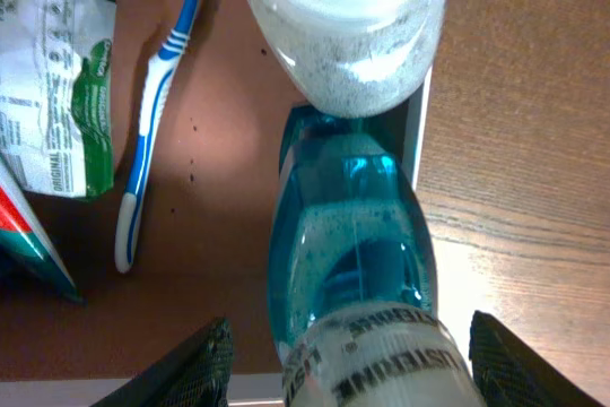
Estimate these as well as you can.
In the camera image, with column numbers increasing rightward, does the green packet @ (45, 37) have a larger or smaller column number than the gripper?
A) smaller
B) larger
A
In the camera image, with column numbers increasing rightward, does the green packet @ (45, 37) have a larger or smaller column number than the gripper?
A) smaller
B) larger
A
